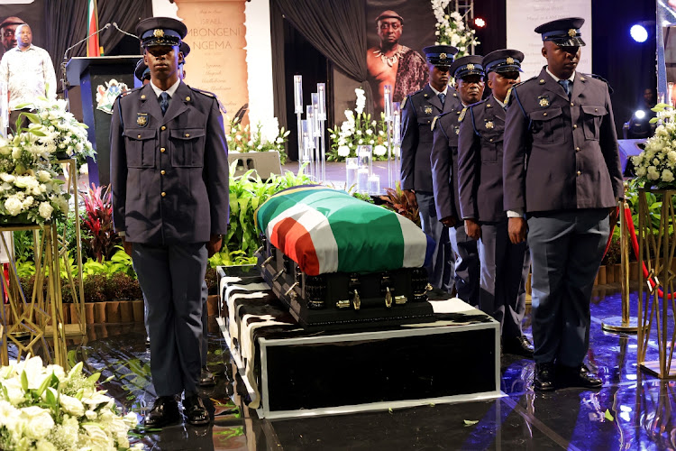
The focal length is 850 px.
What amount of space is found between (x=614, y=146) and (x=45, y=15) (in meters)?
10.5

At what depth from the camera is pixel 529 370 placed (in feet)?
13.6

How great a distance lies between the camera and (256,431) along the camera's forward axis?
3.41 m

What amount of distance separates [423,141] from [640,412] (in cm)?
249

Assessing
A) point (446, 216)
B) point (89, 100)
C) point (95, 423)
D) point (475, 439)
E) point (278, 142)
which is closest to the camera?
point (95, 423)

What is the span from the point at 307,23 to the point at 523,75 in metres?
3.46

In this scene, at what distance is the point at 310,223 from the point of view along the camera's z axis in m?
3.82

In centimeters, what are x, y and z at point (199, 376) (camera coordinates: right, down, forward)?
(-58, 64, 359)

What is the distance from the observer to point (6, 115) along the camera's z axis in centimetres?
399

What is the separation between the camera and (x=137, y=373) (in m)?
4.29

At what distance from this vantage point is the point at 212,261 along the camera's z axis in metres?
5.78

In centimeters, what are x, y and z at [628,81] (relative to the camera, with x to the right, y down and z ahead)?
(415, -205, 1215)

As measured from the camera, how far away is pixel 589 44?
1270 cm

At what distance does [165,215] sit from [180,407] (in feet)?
2.94

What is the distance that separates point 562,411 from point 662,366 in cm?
71

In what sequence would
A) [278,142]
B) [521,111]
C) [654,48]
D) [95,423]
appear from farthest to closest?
[654,48] → [278,142] → [521,111] → [95,423]

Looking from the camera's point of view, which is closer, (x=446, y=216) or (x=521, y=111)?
(x=521, y=111)

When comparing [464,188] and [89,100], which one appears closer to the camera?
[464,188]

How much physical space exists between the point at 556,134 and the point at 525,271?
0.96 meters

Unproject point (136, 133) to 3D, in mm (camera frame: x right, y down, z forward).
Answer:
(-835, -383, 3521)

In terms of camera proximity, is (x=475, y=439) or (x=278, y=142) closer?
(x=475, y=439)

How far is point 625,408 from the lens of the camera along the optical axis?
11.6 feet

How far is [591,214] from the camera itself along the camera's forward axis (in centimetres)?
380
